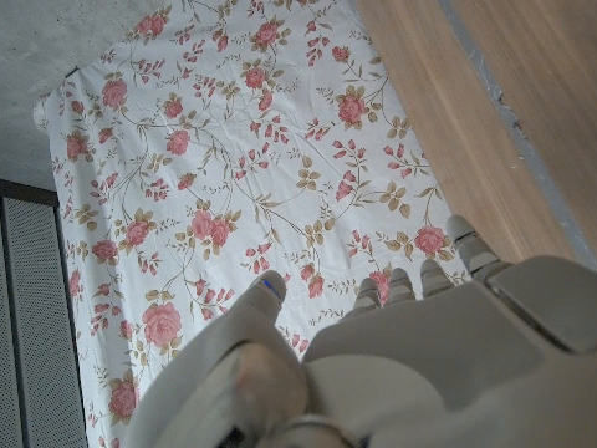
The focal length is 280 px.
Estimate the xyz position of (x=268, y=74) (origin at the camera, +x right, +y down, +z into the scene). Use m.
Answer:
(-0.066, -0.315, 0.653)

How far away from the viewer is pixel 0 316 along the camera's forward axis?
119.7 centimetres

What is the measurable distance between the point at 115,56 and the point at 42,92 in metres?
0.452

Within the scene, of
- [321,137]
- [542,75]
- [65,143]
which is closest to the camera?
[542,75]

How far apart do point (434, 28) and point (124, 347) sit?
77.5cm

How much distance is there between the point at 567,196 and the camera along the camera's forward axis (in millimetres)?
180

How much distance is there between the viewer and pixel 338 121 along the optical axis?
568mm

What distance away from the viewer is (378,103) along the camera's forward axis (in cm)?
54.5

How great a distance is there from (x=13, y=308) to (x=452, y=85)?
5.467 ft

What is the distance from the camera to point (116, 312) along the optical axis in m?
0.672

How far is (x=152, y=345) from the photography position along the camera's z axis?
59.5 cm

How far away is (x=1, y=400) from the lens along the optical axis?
1.094 metres

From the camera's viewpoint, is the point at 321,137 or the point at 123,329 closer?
the point at 321,137

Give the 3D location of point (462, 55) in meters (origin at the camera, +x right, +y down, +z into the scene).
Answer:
(0.156, -0.148, 0.251)

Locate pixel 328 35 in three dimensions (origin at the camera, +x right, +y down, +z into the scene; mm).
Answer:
(70, -381, 615)

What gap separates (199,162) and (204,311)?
309 millimetres

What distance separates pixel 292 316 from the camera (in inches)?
20.55

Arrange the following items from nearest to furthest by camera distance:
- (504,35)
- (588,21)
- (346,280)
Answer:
1. (588,21)
2. (504,35)
3. (346,280)

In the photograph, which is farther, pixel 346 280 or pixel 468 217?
pixel 346 280

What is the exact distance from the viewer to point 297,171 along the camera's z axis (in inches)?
22.82

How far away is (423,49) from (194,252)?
1.766 ft

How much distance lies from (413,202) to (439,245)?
3.35 inches

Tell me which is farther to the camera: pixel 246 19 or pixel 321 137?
pixel 246 19
